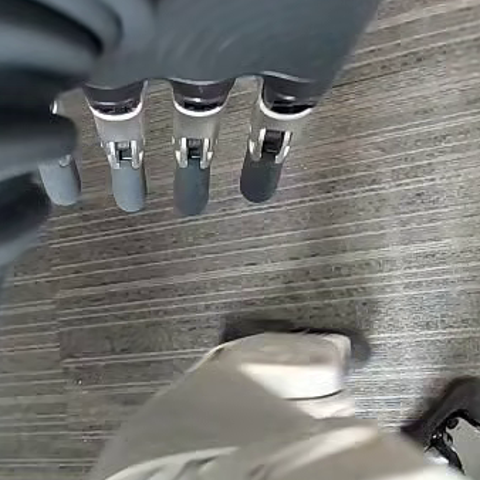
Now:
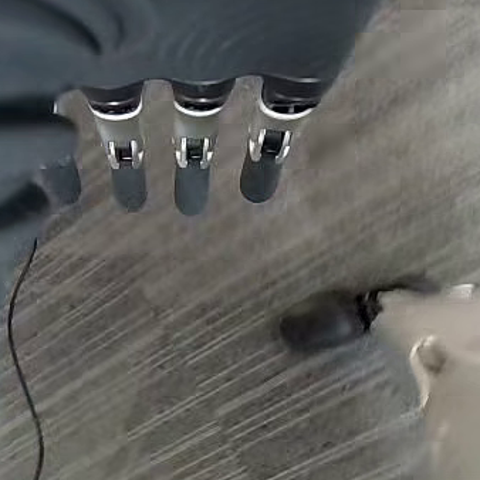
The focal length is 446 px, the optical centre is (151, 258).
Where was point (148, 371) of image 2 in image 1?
hidden
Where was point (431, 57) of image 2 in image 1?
hidden
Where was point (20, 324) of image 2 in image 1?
out of view
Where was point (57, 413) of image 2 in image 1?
out of view
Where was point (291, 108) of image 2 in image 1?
on the gripper
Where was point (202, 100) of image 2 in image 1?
on the gripper
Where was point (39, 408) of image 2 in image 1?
out of view
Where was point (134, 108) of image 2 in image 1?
on the gripper
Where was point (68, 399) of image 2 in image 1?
out of view
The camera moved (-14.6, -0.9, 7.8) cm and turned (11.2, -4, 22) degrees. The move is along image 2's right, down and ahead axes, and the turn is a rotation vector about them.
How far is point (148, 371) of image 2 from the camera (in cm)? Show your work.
Same point in image 1: hidden, so can't triangulate
Depth ≈ 65.0 cm
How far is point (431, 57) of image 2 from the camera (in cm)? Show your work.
Same point in image 1: hidden, so can't triangulate
Depth ≈ 52.0 cm
